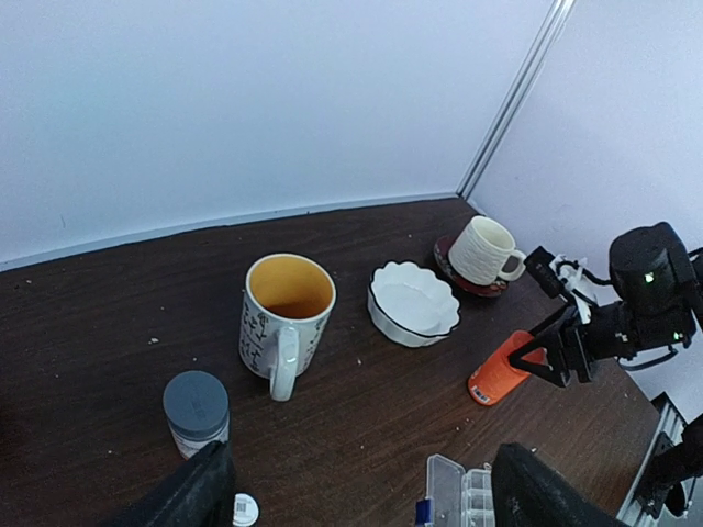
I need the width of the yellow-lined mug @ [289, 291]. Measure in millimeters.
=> 80mm
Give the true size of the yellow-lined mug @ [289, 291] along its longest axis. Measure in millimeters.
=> 136mm
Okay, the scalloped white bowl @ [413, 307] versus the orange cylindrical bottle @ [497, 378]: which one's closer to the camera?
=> The orange cylindrical bottle
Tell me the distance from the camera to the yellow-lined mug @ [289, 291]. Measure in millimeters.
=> 393mm
